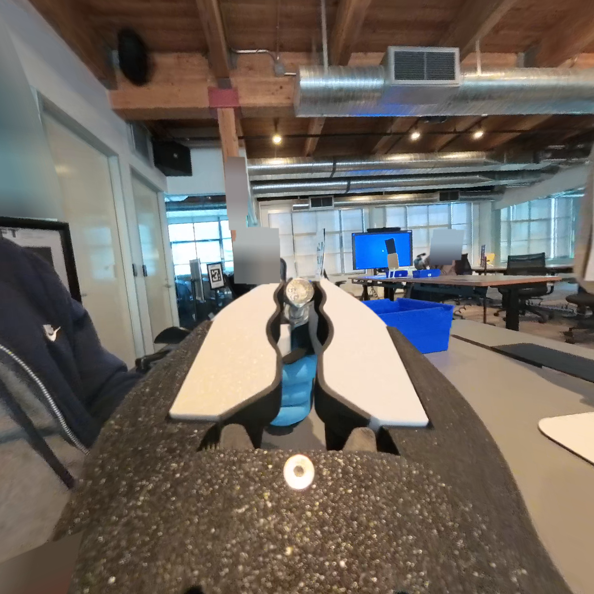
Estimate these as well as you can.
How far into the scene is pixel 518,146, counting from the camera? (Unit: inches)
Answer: The range from the camera to pixel 518,146 is 188.4 in.
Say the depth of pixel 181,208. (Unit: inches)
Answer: Seen from the camera, pixel 181,208 lies at a depth of 187.4 in.
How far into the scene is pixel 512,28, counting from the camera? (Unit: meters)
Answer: Seen from the camera, pixel 512,28 lies at a depth of 2.662 m.
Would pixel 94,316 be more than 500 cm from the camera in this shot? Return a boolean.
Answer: False
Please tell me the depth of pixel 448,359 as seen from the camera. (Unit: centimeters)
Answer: In camera coordinates, pixel 448,359 has a depth of 51.5 cm.
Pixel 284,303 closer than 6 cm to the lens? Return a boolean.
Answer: False
